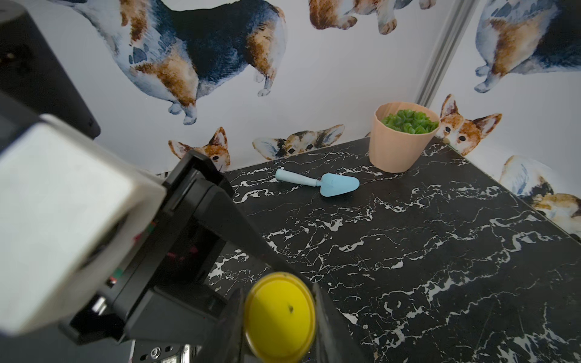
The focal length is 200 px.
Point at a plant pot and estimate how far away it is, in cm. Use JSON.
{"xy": [396, 148], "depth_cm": 44.5}
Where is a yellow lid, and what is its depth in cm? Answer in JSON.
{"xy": [279, 306], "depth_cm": 8.1}
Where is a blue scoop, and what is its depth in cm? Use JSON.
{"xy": [336, 184], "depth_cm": 47.8}
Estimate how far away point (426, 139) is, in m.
0.42
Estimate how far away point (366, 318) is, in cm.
31.7
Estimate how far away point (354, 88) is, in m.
0.54
